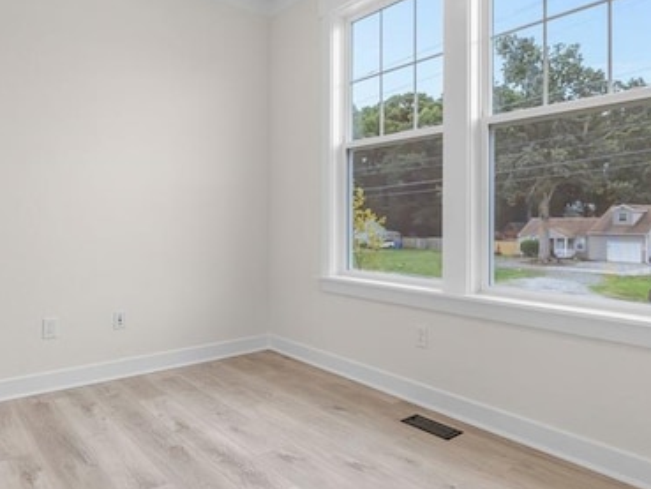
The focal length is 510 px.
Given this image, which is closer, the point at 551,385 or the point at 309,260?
the point at 551,385

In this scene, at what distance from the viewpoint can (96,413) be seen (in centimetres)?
278

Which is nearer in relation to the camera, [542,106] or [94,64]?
[542,106]

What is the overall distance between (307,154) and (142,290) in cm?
155

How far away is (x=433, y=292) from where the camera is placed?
2918 mm

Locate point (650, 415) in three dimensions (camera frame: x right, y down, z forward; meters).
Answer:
(1.29, 0.68, 2.09)

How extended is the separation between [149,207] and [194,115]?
0.77 meters

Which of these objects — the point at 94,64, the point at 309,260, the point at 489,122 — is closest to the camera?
the point at 489,122

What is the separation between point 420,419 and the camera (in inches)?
109

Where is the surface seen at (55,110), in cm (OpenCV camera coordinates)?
(-169, -84, 309)

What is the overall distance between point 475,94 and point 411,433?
5.88 ft

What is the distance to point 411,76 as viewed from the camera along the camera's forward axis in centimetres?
316

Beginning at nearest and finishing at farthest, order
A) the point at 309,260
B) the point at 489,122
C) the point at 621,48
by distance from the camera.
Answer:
1. the point at 621,48
2. the point at 489,122
3. the point at 309,260

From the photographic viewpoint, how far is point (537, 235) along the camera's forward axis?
2.57 meters

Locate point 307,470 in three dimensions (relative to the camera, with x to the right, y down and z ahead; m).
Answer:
(-0.08, 0.97, 2.22)

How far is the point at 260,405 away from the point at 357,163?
1.74 m

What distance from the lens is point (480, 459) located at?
2330 millimetres

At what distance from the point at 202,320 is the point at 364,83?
6.89ft

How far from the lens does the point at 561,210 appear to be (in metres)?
2.47

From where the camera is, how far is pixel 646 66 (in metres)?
2.14

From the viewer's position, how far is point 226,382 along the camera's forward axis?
3.36 m

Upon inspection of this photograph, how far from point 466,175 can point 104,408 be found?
239 centimetres

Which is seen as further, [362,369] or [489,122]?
[362,369]
